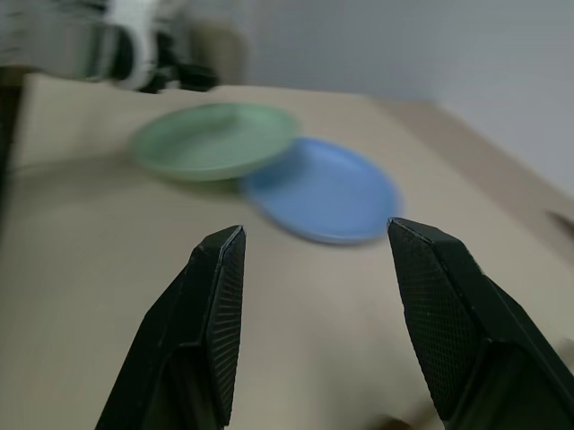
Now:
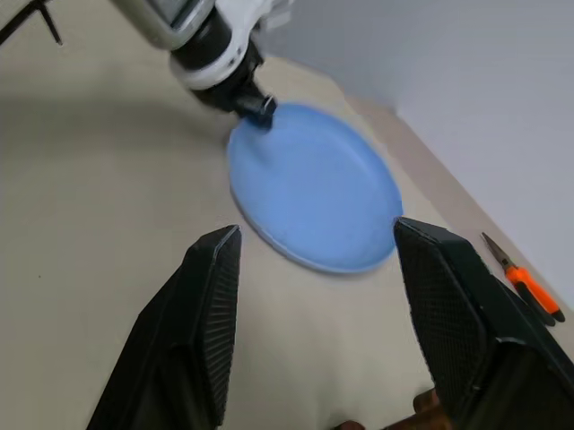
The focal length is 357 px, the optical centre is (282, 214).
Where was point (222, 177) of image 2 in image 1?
[259, 213]
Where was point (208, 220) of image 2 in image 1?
[249, 255]
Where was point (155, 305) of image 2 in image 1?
on the gripper
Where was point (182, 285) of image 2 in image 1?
on the gripper
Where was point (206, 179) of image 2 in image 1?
[245, 218]
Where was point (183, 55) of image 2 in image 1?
moved
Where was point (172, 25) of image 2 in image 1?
moved
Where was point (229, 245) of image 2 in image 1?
on the gripper
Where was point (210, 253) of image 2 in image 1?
on the gripper
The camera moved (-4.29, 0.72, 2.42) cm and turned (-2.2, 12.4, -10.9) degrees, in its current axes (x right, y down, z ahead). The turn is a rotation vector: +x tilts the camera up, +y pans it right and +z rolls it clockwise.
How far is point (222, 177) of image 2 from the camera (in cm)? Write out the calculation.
Match in image 1: (259, 213)
Lens distortion: small
With the camera's turn undone = (259, 213) rotated by (2.2, -12.4, 10.9) degrees = (181, 187)
Disparity in x = 181 - 222 = -41 px
Pixels from centre = 181 - 282 = -101 px
Depth = (focal length * move right - pixels from centre * move ahead) / disparity = (357 * (-4.29) - (-101) * 2.42) / (-41) = (-1531.53 - (-244.42)) / (-41) = -1287.11 / (-41) = 31.4 cm
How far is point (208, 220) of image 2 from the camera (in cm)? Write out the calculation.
Match in image 1: (249, 255)
Lens distortion: small
With the camera's turn undone = (249, 255) rotated by (2.2, -12.4, 10.9) degrees = (163, 228)
Disparity in x = 163 - 208 = -45 px
Pixels from centre = 163 - 282 = -119 px
Depth = (focal length * move right - pixels from centre * move ahead) / disparity = (357 * (-4.29) - (-119) * 2.42) / (-45) = (-1531.53 - (-287.98)) / (-45) = -1243.55 / (-45) = 27.6 cm
